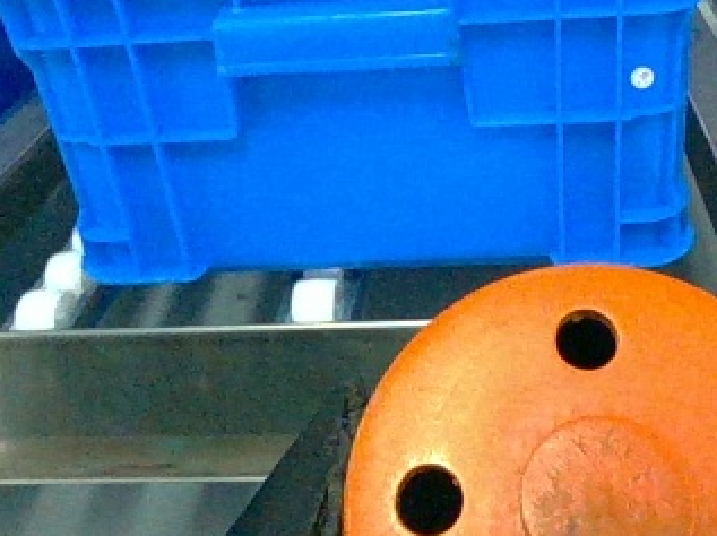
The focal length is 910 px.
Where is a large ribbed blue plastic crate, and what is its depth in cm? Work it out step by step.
Pixel: (349, 44)
Opposite edges: (26, 59), (688, 36)
Size in pixels = √((688 − 26)² + (59 − 36)²) = 662 px
Actual size ≈ 30.0 cm
Distance = focal length × actual size ÷ size in pixels = 910 × 30.0 ÷ 662 = 41.2 cm
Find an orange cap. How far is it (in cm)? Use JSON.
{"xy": [611, 496], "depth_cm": 6.8}
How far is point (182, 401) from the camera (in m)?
0.423
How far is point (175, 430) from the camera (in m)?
0.432
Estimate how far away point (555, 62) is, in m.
0.396
